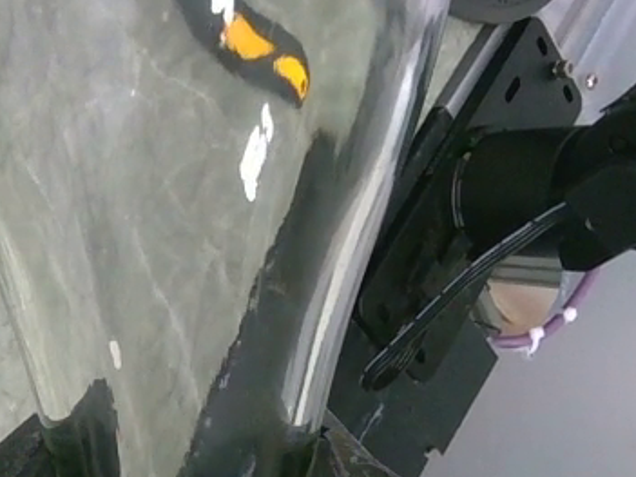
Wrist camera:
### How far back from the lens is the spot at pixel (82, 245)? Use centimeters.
I'd say 13.4 cm.

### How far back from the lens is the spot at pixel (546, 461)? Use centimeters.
I'd say 49.3 cm.

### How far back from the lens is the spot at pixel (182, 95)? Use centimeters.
I'd say 13.1 cm.

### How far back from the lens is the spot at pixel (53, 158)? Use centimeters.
I'd say 13.0 cm.

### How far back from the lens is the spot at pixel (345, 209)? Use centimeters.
I'd say 14.7 cm.

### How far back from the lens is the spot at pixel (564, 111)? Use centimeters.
I'd say 47.0 cm.

